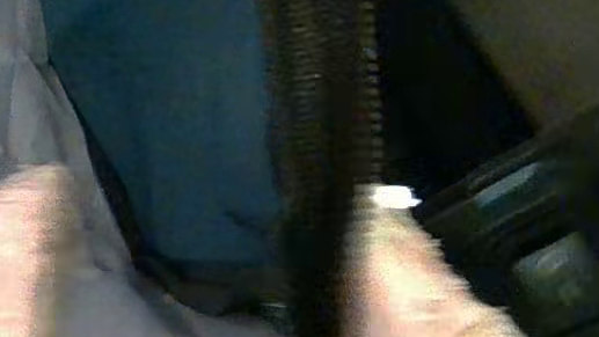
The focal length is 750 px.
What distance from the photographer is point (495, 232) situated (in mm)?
250

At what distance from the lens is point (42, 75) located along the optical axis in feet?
0.855

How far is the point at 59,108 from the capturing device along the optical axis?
0.261 m

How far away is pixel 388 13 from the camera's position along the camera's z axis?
0.349m

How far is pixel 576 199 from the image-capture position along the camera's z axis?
9.47 inches
